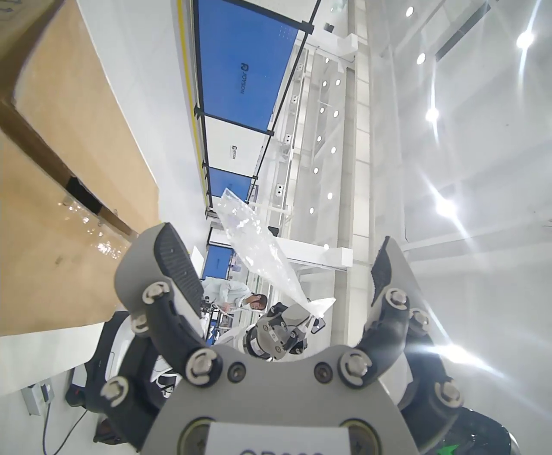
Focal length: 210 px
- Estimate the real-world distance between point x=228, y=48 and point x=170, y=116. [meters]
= 0.888
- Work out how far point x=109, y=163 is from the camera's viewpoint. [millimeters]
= 204
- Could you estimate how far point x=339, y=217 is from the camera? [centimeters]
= 647.8
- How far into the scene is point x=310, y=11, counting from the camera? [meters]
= 1.595
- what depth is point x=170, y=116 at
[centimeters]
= 206.0
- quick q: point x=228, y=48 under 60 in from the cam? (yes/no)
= no
